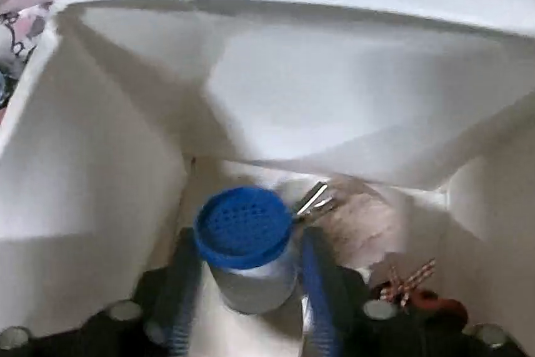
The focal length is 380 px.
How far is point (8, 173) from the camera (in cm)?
8.7
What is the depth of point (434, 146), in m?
0.13
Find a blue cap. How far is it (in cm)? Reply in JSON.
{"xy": [244, 224], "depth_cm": 11.1}
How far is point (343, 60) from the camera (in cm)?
9.8
